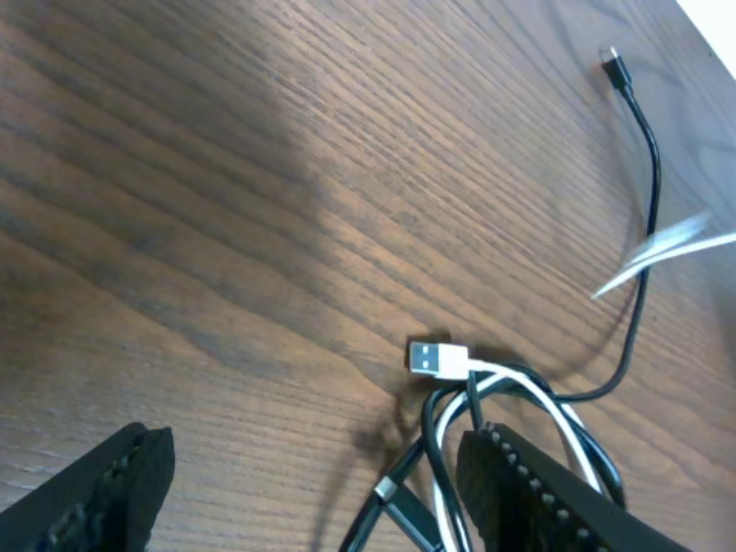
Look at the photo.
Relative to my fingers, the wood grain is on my left.
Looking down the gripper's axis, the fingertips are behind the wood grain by 84 mm.
